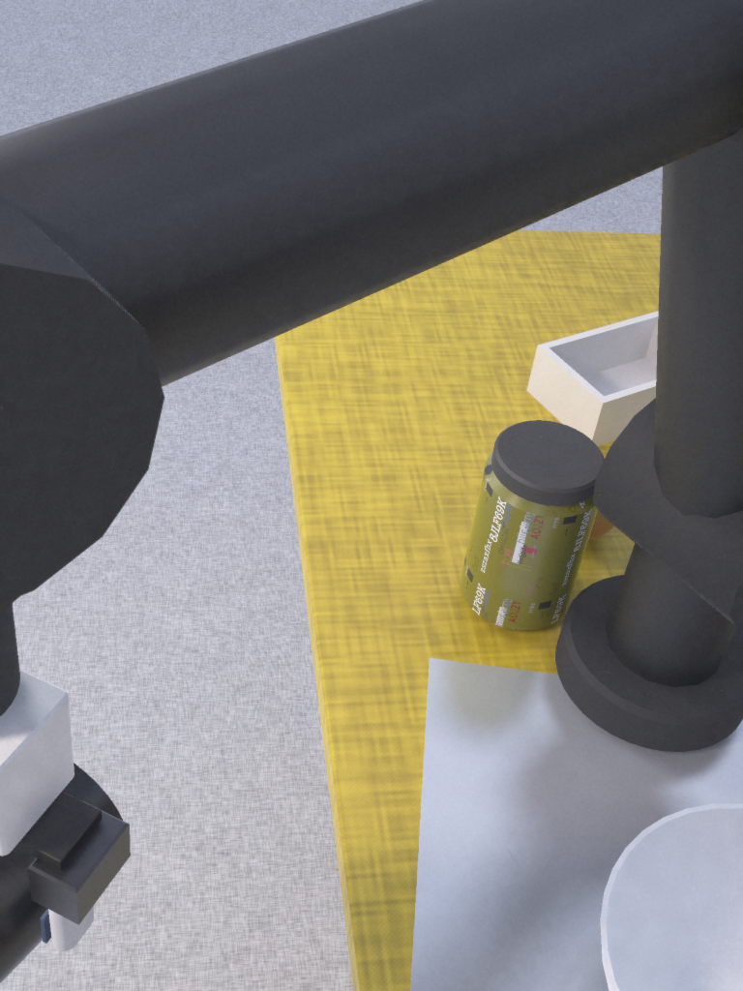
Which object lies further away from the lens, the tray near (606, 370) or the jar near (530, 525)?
the tray

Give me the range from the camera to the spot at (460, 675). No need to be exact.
785 millimetres

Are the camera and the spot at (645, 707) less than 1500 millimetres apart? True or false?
true

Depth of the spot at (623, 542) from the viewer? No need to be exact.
904 millimetres

